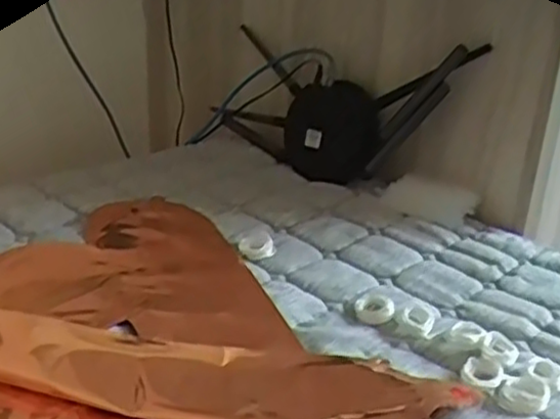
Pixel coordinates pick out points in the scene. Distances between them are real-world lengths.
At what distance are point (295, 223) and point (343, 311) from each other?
142 millimetres

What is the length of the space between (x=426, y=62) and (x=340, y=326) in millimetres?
298

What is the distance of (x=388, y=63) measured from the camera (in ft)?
2.48

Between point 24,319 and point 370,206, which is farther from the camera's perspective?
point 370,206

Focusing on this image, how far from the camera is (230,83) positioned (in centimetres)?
90.7

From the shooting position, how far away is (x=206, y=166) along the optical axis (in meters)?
0.81

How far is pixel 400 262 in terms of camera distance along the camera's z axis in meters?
0.65

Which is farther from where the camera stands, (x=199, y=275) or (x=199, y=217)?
(x=199, y=217)

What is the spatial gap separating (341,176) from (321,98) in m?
0.09

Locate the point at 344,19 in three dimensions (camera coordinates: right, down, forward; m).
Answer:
(0.071, -0.208, 0.802)

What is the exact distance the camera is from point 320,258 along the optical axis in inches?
25.87

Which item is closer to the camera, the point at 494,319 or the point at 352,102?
the point at 494,319

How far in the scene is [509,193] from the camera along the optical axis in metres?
0.71

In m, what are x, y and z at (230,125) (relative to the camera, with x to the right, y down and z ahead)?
(-0.060, -0.104, 0.901)

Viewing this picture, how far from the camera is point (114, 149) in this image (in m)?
0.92

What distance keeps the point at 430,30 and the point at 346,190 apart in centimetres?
18.0

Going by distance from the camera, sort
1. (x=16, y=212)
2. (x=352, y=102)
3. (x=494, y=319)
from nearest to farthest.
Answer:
(x=494, y=319) → (x=16, y=212) → (x=352, y=102)

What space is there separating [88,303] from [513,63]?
42.8 cm

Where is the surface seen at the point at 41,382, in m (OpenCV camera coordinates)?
(-0.150, 0.109, 0.463)

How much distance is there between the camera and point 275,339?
0.52 m

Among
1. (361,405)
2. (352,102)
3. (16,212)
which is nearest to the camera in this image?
(361,405)

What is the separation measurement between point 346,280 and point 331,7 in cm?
34.6

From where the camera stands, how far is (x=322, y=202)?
75.2cm
